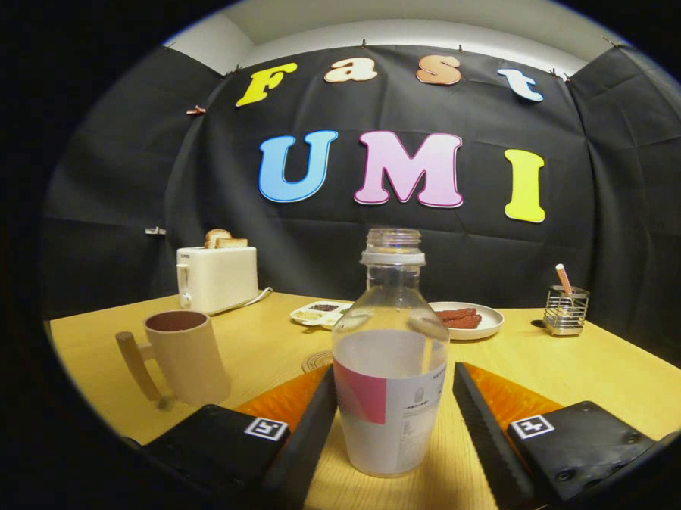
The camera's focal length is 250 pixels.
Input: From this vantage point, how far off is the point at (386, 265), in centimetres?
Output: 11.7 centimetres
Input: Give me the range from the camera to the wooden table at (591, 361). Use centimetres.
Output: 19.1 centimetres
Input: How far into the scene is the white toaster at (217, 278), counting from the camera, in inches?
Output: 20.5 inches
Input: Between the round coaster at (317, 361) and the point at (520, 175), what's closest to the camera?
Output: the round coaster at (317, 361)
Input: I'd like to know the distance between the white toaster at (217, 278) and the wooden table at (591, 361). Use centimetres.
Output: 74.0 centimetres
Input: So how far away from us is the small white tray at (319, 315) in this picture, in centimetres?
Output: 48.3 centimetres
